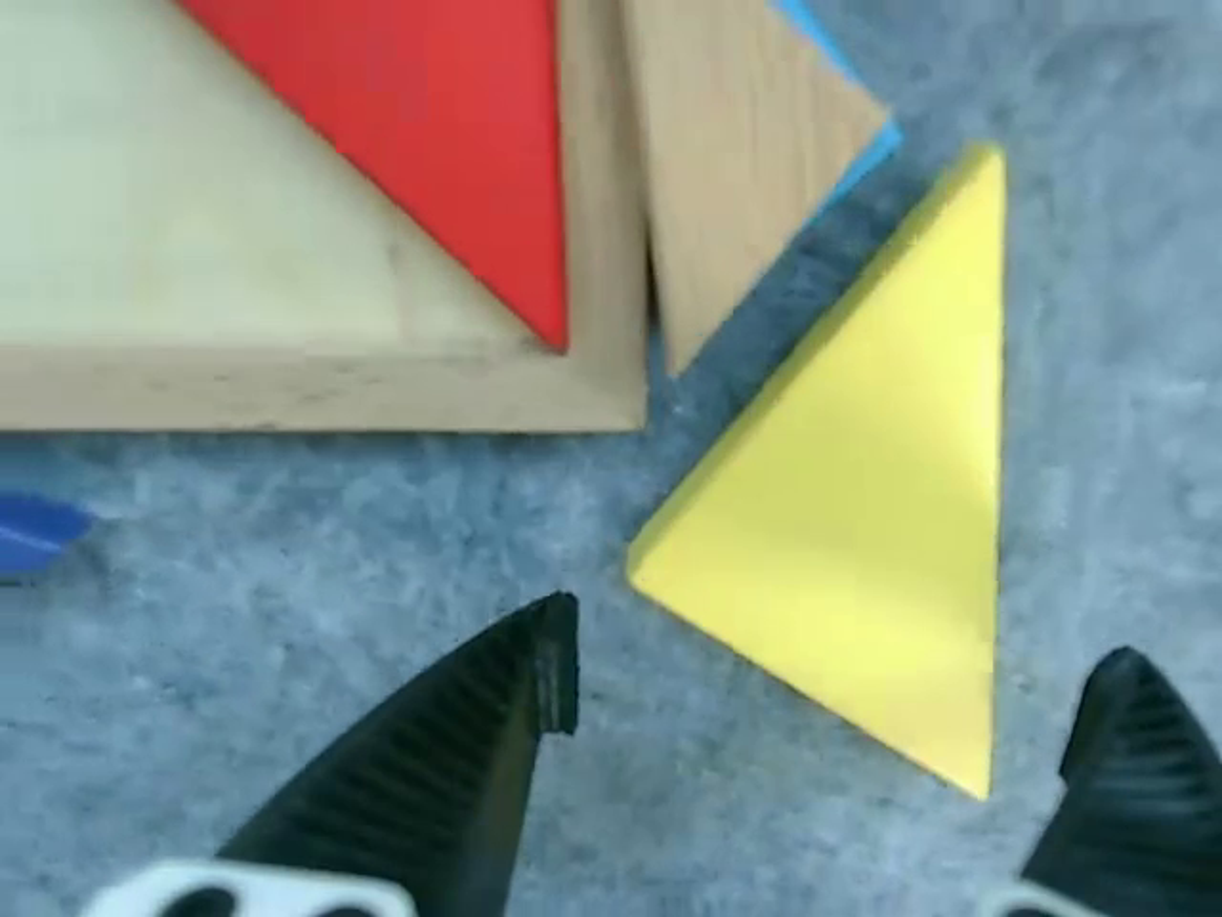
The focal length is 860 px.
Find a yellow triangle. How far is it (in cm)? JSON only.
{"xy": [825, 543], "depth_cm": 11.4}
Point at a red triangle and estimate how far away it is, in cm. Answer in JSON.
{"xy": [430, 90], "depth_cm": 9.1}
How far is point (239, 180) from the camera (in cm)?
10.1
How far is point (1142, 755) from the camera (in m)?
0.09
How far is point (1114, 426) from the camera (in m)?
0.12
